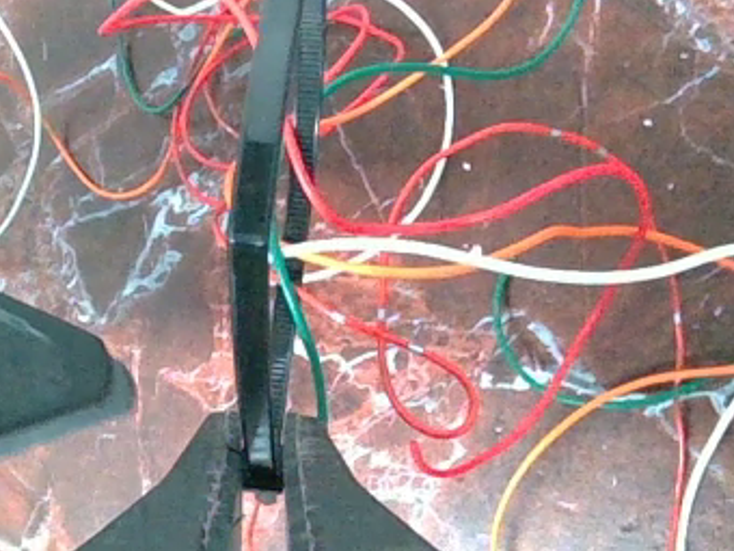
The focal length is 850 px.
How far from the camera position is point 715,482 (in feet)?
0.69

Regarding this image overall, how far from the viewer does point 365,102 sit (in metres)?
0.26

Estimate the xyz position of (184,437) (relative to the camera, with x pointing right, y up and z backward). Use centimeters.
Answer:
(-6.3, -5.5, -28.3)

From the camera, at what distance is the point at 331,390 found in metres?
0.26

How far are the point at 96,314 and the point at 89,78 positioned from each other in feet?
0.30

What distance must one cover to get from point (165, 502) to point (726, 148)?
0.17 m

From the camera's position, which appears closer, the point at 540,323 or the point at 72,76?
the point at 540,323

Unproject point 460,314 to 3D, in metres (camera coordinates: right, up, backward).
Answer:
(0.026, -0.011, -0.243)

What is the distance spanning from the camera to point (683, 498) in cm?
21.3

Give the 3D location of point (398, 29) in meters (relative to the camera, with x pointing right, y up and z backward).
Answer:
(0.009, 0.073, -0.261)

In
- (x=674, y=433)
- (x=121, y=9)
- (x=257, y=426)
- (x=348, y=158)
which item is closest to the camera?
(x=257, y=426)

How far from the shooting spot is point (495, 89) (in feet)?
0.81

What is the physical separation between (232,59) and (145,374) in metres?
0.11

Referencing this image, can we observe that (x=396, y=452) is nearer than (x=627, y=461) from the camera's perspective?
No

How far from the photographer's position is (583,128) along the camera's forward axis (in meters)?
0.23

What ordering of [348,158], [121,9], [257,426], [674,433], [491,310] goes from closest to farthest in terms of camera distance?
[257,426] < [674,433] < [491,310] < [348,158] < [121,9]

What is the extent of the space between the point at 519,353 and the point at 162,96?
157 mm

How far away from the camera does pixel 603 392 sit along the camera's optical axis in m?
0.22

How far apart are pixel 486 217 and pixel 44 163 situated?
0.605 feet

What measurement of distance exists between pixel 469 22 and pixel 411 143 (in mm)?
37

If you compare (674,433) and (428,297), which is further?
(428,297)

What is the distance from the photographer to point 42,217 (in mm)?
324

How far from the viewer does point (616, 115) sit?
23.0cm
